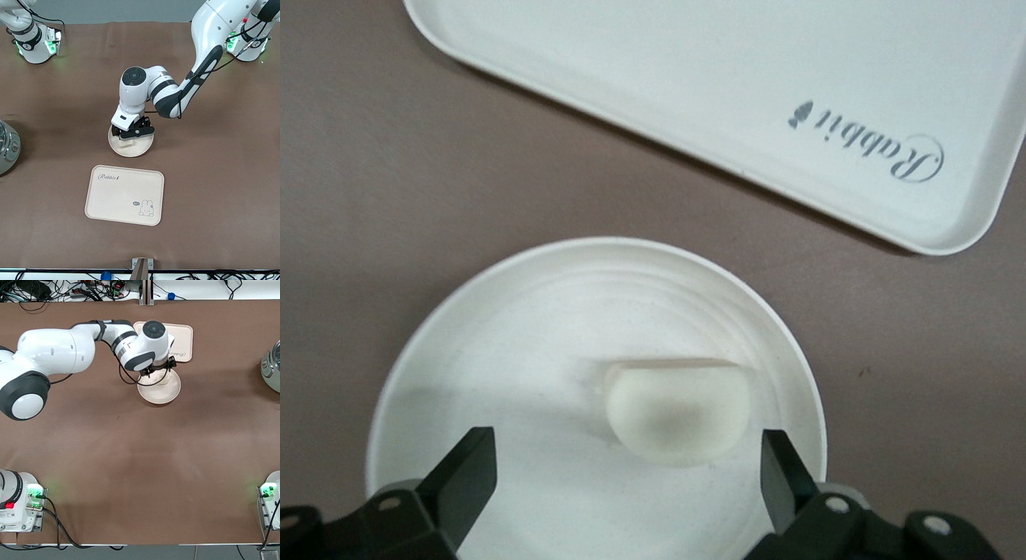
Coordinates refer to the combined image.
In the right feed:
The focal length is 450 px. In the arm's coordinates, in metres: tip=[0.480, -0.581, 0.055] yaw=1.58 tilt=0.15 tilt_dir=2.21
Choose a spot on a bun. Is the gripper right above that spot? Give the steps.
Bun: at (676, 408)
Going straight down, the gripper lands at: (625, 435)
Gap right in the picture ≈ 0.022 m
Gap up in the picture ≈ 0.010 m
Picture right, in the arm's axes = (cos(yaw), sin(yaw)) = (cos(1.58), sin(1.58)) = (-0.009, 1.000)
Picture up, in the arm's axes = (-sin(yaw), cos(yaw)) = (-1.000, -0.009)
Move = gap right × picture right + gap up × picture up = 0.022 × (-0.009, 1.000) + 0.010 × (-1.000, -0.009) = (-0.010, 0.022) m
Target = tip + move = (0.480, -0.581) + (-0.010, 0.022) = (0.470, -0.559) m
Distance to move = √((-0.010)² + 0.022²) = 0.024 m
Lined up (within 0.02 m)? 0.024 ≥ 0.02, so no
